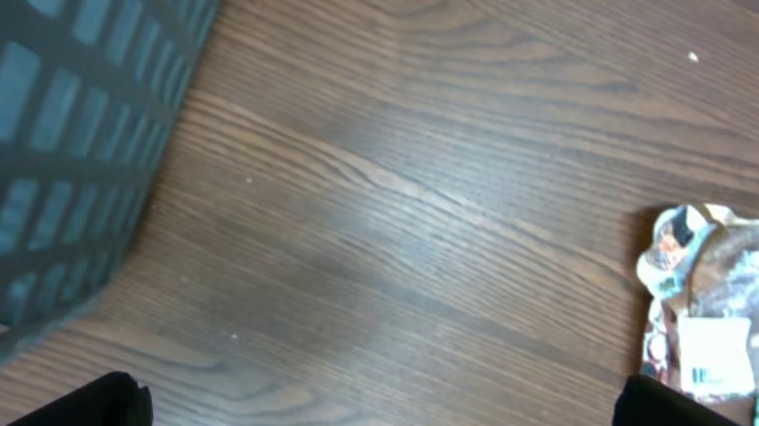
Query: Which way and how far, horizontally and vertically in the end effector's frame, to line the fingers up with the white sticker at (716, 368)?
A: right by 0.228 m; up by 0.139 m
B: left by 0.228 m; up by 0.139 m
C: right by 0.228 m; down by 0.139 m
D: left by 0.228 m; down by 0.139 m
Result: C
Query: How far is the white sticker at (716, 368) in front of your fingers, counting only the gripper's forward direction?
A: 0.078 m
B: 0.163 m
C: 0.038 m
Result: B
